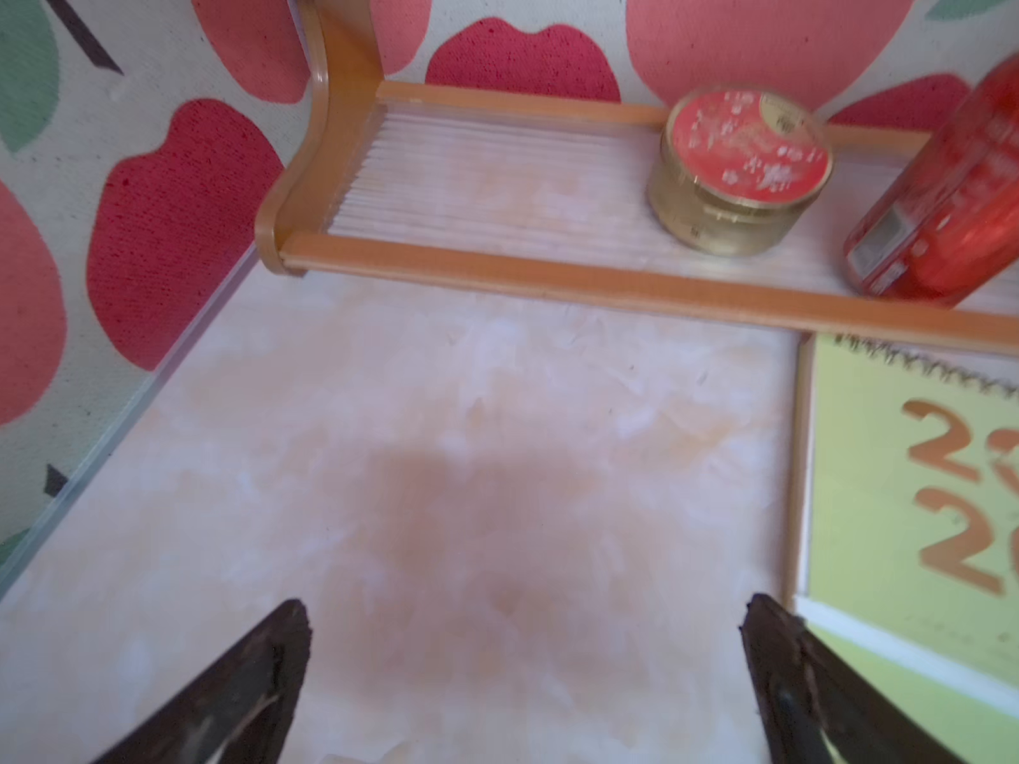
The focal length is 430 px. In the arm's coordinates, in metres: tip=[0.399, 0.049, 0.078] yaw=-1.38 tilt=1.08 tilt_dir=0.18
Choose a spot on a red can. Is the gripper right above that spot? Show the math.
Red can: at (970, 224)
Where the gripper would land: (515, 647)
Offset right in the picture: about 0.205 m
Offset up in the picture: about 0.150 m
Picture right, in the arm's axes = (cos(yaw), sin(yaw)) = (cos(-1.38), sin(-1.38)) = (0.190, -0.982)
Picture up, in the arm's axes = (-sin(yaw), cos(yaw)) = (0.982, 0.190)
Move = offset right * picture right + offset up * picture up = 0.205 * (0.190, -0.982) + 0.150 * (0.982, 0.190) = (0.186, -0.173) m
Target = tip + move = (0.399, 0.049) + (0.186, -0.173) = (0.585, -0.124) m
Length of the move = sqrt(0.186^2 + (-0.173)^2) = 0.254 m
Lined up (within 0.02 m)? 0.254 >= 0.02, so no
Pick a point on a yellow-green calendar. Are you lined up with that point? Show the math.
Yellow-green calendar: at (966, 502)
Where the gripper would land: (515, 647)
Offset right in the picture: about 0.193 m
Offset up in the picture: about 0.049 m
Picture right, in the arm's axes = (cos(yaw), sin(yaw)) = (cos(-1.38), sin(-1.38)) = (0.190, -0.982)
Picture up, in the arm's axes = (-sin(yaw), cos(yaw)) = (0.982, 0.190)
Move = offset right * picture right + offset up * picture up = 0.193 * (0.190, -0.982) + 0.049 * (0.982, 0.190) = (0.085, -0.180) m
Target = tip + move = (0.399, 0.049) + (0.085, -0.180) = (0.484, -0.131) m
Length of the move = sqrt(0.085^2 + (-0.180)^2) = 0.199 m
Lined up (within 0.02 m)? 0.199 >= 0.02, so no
